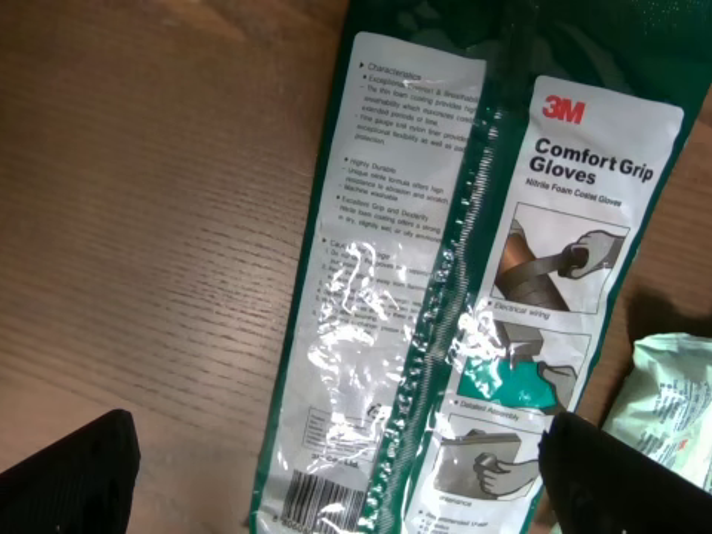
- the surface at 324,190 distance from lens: 19.1 cm
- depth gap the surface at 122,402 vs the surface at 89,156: 3.3 cm
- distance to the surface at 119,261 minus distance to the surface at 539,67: 3.3 cm
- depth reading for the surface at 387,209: 19.1 cm
